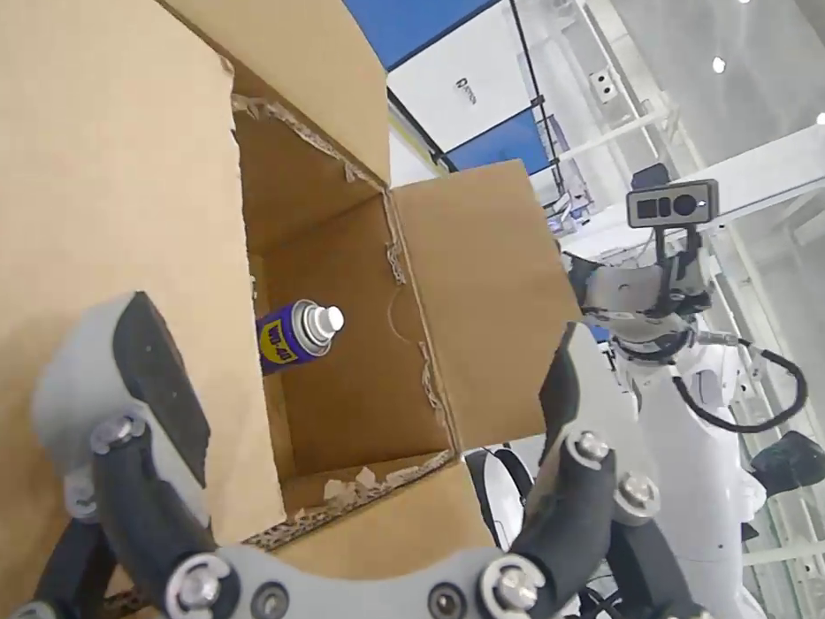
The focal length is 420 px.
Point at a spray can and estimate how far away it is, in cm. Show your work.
Location: (300, 340)
Opposite edges: (289, 303), (309, 361)
Size in the image = √((309 - 289)² + (361 - 303)²) = 61 px
Real size ≈ 4.5 cm
Distance = focal length · real size / size in the image = 420 · 4.5 / 61 = 31.0 cm
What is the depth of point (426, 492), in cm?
25.3
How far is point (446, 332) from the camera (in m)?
0.342
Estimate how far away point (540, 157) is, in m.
4.560
